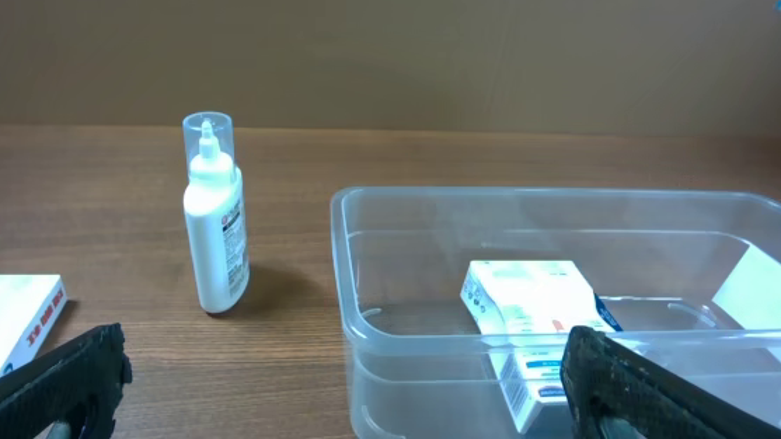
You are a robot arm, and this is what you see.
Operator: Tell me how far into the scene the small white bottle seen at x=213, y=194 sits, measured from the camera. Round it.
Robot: 11 inches
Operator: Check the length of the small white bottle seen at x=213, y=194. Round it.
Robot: 6 inches
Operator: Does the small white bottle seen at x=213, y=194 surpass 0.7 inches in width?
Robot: Yes
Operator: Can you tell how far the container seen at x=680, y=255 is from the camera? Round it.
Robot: 13 inches
